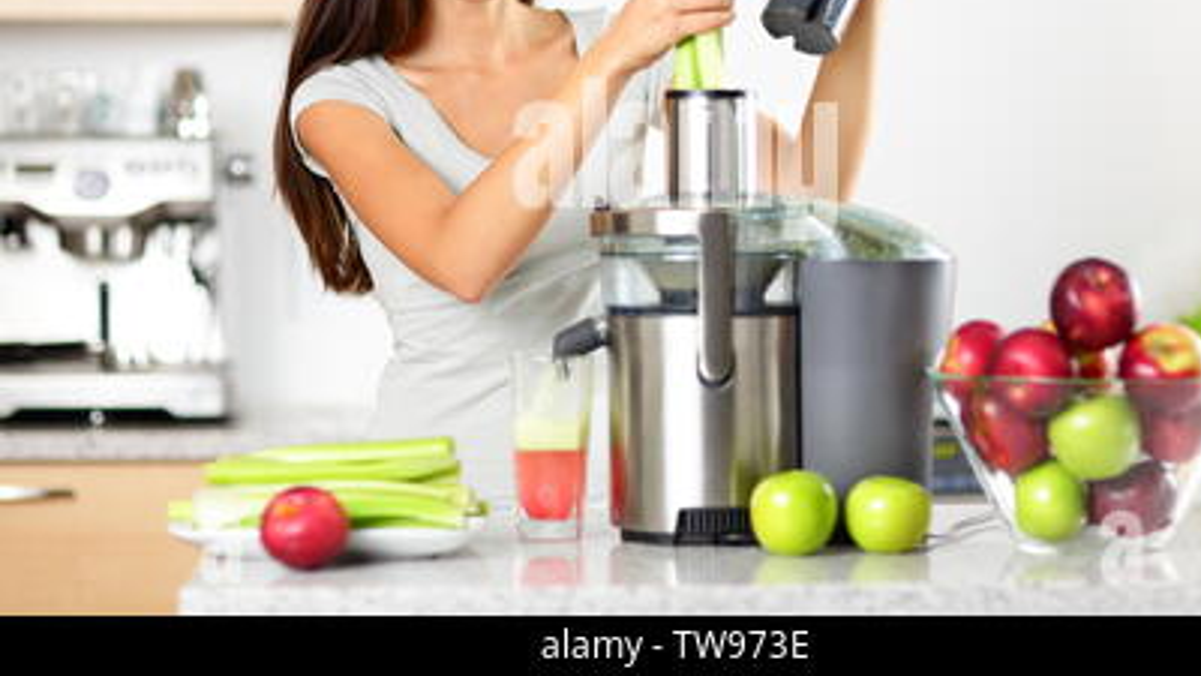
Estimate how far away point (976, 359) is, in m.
2.396
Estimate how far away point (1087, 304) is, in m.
2.389
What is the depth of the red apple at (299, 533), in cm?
229.5
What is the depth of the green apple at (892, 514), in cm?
241.8
